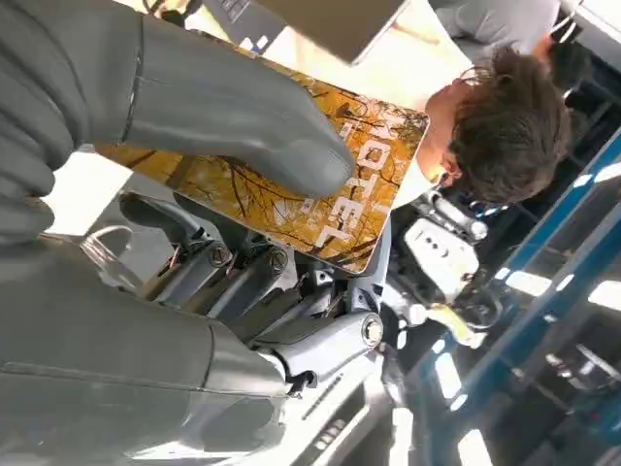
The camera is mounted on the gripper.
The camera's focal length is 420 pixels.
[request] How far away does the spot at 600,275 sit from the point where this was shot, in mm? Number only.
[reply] 3915
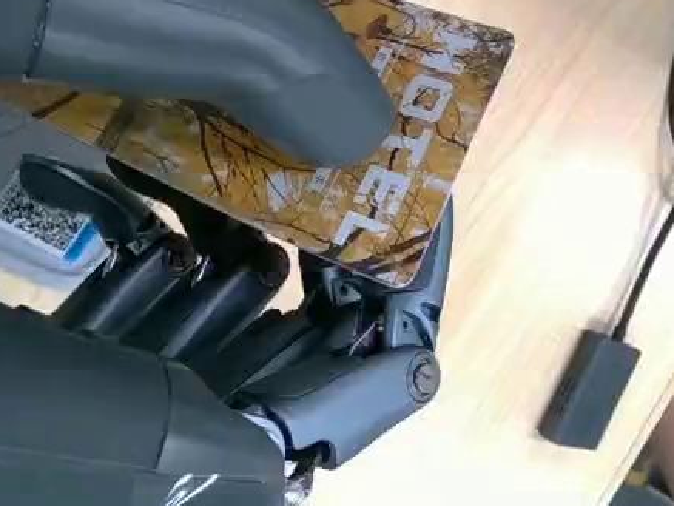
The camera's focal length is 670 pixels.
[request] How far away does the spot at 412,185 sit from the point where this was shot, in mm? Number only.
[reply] 121
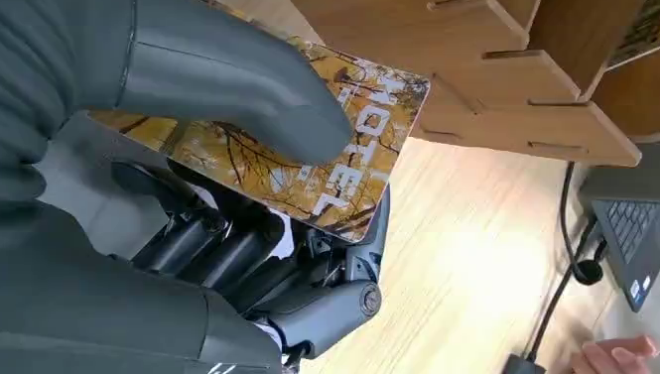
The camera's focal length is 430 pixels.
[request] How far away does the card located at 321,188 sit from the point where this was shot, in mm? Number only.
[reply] 121
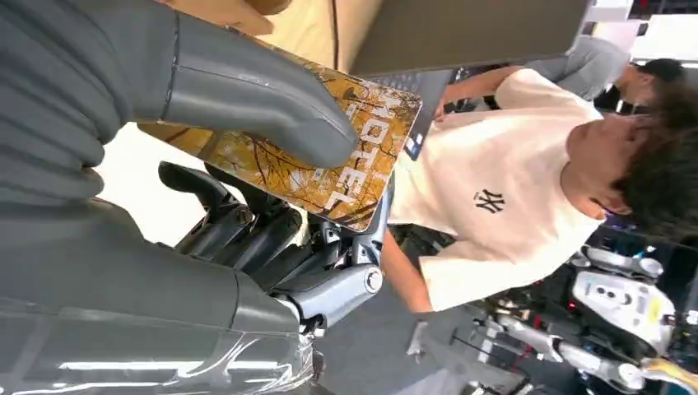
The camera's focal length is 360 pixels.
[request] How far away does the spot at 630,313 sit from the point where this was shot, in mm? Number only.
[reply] 1554
